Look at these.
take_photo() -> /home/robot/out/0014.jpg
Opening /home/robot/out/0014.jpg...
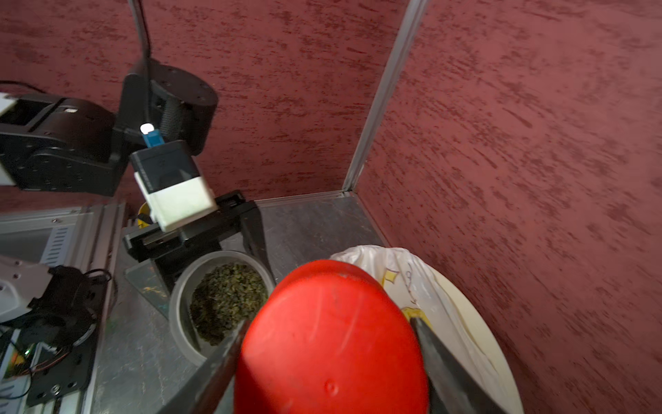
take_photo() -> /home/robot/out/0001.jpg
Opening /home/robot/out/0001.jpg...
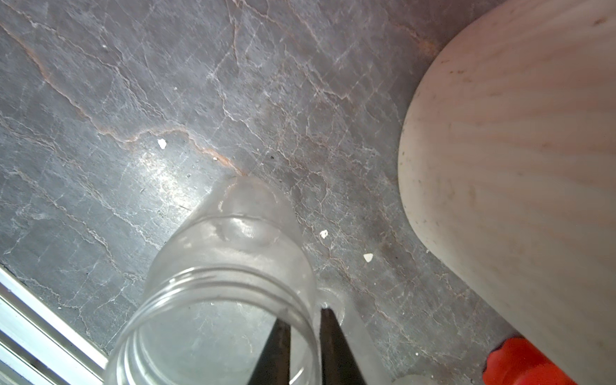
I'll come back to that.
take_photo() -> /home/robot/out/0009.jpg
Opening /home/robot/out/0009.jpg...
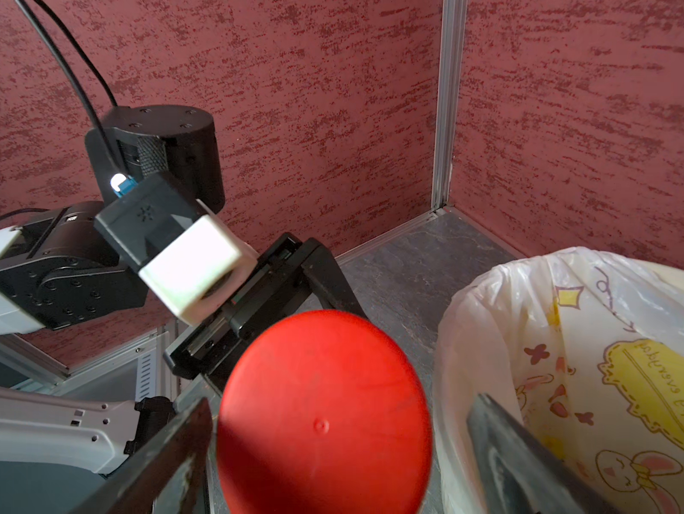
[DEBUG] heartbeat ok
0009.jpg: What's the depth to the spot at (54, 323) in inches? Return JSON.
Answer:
{"estimate_in": 8.0}
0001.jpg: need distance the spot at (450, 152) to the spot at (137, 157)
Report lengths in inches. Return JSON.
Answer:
{"estimate_in": 8.3}
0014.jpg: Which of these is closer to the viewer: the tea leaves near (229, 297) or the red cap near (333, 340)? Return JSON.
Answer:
{"estimate": "red cap"}
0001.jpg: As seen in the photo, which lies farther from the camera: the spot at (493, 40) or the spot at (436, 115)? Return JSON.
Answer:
{"estimate": "spot at (436, 115)"}
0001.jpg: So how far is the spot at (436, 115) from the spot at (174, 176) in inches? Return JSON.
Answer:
{"estimate_in": 7.5}
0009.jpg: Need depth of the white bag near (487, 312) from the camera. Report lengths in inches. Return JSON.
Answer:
{"estimate_in": 9.5}
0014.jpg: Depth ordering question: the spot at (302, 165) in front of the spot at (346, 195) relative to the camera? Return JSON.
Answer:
{"estimate": true}
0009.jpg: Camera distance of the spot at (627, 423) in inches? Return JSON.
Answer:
{"estimate_in": 10.9}
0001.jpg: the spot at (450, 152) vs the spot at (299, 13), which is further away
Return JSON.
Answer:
{"estimate": "spot at (299, 13)"}
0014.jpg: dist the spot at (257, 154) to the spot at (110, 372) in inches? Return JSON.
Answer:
{"estimate_in": 21.2}
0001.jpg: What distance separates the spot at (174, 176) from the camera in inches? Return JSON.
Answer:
{"estimate_in": 7.0}
